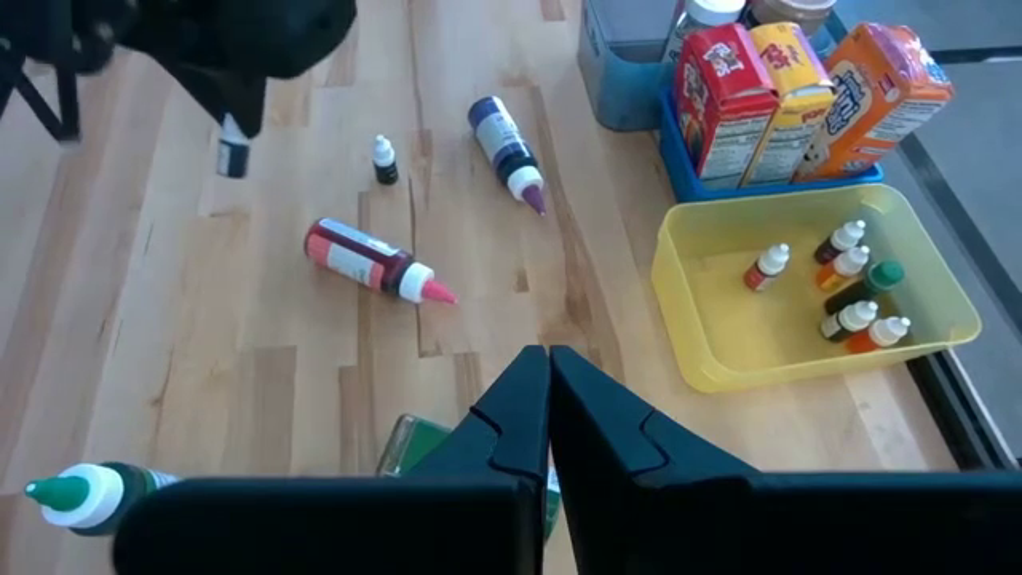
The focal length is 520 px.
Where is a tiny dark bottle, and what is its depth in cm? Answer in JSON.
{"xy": [382, 158], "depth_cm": 41.8}
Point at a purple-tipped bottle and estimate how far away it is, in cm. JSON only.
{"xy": [507, 150], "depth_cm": 42.4}
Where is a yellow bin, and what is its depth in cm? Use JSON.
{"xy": [942, 302], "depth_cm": 34.3}
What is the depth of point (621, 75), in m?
0.423
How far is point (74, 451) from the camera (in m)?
0.335
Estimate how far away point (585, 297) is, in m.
0.399
